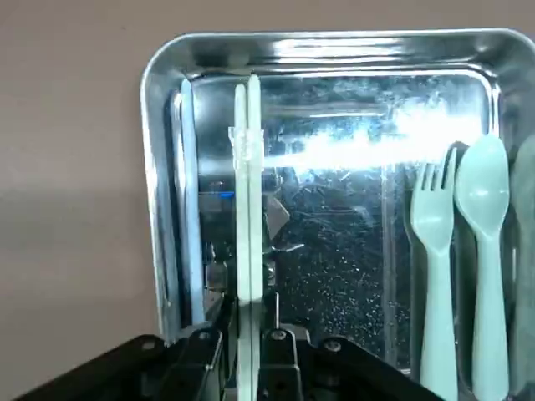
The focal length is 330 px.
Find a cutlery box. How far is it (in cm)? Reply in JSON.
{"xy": [155, 125], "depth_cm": 16.2}
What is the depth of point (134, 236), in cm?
17.5
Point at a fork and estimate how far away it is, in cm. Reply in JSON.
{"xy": [434, 267], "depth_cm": 18.3}
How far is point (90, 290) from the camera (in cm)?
17.4
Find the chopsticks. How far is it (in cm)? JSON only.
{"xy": [248, 192], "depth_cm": 15.8}
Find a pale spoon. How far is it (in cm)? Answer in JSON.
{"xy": [484, 251], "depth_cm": 18.4}
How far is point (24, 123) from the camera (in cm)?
16.6
